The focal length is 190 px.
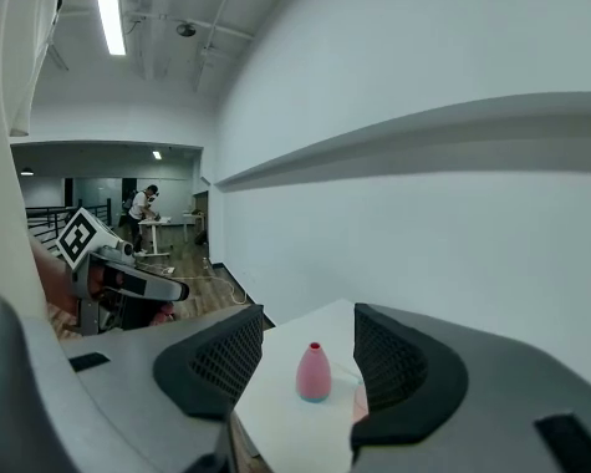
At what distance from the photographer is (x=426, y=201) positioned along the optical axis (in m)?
0.57

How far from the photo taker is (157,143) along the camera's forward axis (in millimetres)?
2502

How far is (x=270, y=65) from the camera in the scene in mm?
1136

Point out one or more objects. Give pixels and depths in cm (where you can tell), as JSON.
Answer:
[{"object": "container", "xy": [311, 375], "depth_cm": 36.8}, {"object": "cup", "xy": [358, 402]}]

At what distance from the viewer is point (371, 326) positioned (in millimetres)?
84

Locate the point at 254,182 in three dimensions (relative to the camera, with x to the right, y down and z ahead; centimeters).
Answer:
(-42.7, -55.1, 187.0)

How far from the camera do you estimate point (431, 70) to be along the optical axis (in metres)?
0.34

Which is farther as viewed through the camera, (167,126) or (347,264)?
(167,126)

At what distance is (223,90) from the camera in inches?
98.72

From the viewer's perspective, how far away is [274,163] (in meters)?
1.30

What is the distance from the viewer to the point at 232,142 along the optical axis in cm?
196.6

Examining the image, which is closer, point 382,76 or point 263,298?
point 382,76

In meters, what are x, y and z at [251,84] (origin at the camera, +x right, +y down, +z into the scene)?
(-0.440, -1.460, 1.467)

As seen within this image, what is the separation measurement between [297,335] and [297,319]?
0.10 metres

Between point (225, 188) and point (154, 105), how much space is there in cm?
195.9

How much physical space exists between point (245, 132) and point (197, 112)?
210.5 centimetres

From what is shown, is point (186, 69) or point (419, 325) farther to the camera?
point (186, 69)

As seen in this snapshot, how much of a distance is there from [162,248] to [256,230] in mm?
3667
